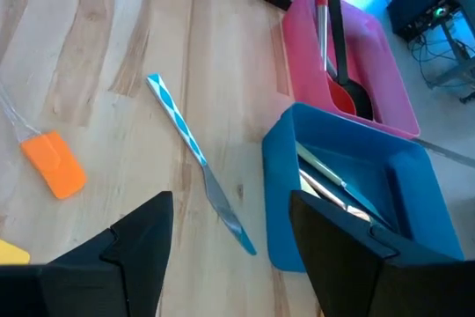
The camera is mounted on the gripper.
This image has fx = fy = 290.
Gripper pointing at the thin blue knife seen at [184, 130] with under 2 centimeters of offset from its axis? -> No
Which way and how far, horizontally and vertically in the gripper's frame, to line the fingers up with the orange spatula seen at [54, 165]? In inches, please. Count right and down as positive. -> -5.7, 1.5
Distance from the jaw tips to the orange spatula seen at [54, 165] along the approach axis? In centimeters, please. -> 13.3
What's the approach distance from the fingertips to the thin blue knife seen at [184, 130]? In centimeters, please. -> 21.5
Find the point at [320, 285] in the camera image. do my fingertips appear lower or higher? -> Higher
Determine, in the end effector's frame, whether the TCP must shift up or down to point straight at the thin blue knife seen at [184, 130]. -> down
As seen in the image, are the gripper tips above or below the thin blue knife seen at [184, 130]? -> Below
